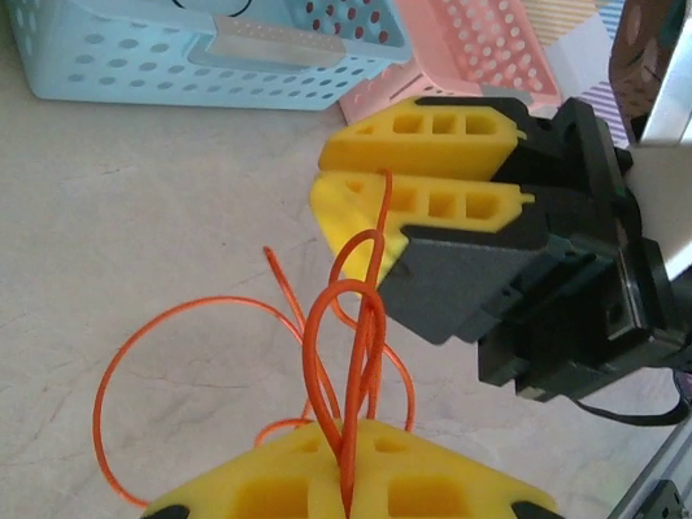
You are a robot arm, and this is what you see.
Input: Which is farther from the spot the photo was taken from, the spot at (x=262, y=483) or the spot at (x=99, y=302)?
Output: the spot at (x=99, y=302)
Input: For the spot at (x=274, y=341) and the spot at (x=78, y=204), whose distance to the camera is larger?
Output: the spot at (x=274, y=341)
Input: Depth of the spot at (x=281, y=431) from the viewer?
Output: approx. 26.9 cm
